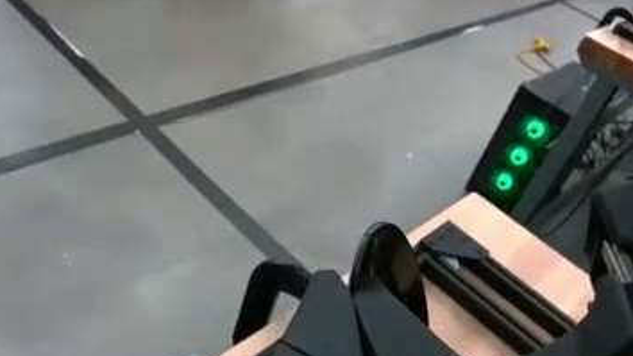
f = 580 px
lens-to-surface at (45, 263) distance: 1.57m
nearest pick (the surface at (156, 36), the surface at (16, 342)): the surface at (16, 342)
less depth (the surface at (47, 135) vs the surface at (458, 54)): the surface at (47, 135)
the surface at (447, 106) range from camera: 2.84m
the surface at (464, 135) z-depth: 2.67m
3D dist the surface at (16, 342) to the surface at (156, 36): 1.68m
